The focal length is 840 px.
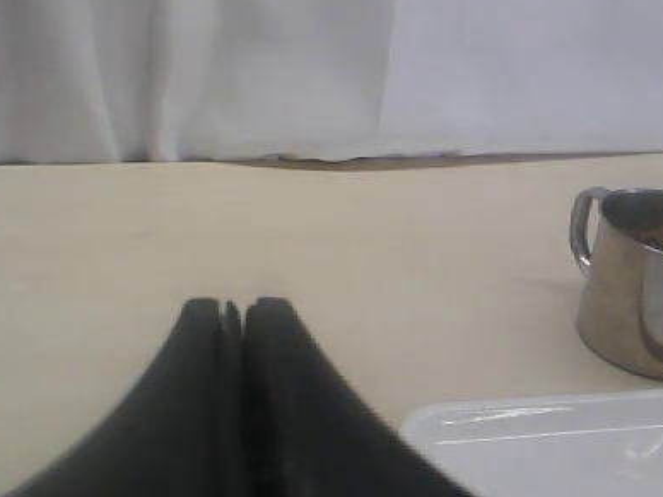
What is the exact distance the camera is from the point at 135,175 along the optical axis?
667 mm

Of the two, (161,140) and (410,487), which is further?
(161,140)

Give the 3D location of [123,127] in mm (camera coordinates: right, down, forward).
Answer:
(-167, -98, 662)

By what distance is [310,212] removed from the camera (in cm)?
63.2

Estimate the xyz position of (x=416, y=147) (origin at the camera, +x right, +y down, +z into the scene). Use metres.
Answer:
(0.071, -0.085, 0.711)

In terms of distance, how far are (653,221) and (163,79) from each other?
0.359 metres

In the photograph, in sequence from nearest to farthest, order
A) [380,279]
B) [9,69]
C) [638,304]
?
[638,304], [380,279], [9,69]

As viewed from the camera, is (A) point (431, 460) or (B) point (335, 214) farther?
(B) point (335, 214)

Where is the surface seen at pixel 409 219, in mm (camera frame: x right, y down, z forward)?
(57, -22, 632)

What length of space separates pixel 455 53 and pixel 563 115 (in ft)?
0.383

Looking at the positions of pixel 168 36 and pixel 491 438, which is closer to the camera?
pixel 491 438

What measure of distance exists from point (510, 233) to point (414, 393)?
205mm

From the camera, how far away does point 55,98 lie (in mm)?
634

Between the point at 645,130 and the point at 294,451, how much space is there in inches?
29.12

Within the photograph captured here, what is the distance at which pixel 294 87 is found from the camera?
66.1 cm

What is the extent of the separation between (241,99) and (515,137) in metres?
0.237

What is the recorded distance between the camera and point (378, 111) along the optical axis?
686mm

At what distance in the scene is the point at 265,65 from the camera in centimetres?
64.8

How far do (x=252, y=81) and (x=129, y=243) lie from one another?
0.562ft

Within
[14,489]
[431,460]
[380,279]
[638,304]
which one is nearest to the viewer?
[14,489]

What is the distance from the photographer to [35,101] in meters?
0.634

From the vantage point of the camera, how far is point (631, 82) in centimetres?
72.7

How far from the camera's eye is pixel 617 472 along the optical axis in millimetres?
421
